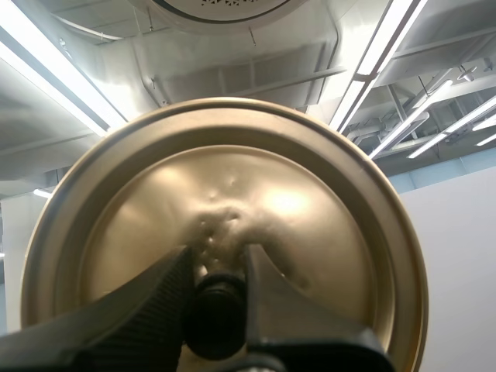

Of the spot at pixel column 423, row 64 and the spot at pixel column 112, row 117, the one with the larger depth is the spot at pixel column 423, row 64.
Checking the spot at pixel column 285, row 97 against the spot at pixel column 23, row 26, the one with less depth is the spot at pixel column 23, row 26.
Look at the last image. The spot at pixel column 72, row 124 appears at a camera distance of 2.24 m.
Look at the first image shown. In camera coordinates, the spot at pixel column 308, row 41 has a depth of 2.06 m.
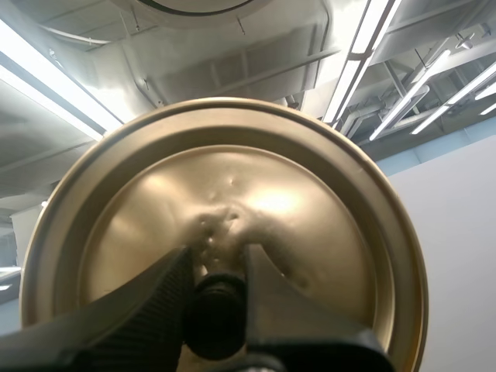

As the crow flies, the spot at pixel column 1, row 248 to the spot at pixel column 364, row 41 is 5.53 m.
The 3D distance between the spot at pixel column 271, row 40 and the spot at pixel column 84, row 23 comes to 1.26 m.
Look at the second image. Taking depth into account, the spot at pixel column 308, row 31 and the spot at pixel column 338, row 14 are 0.23 m apart.
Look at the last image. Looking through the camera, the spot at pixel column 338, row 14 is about 2.07 m away.
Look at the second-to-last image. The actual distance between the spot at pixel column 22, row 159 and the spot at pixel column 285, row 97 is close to 2.29 m.
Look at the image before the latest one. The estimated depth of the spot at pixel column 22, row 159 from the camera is 2.48 m.
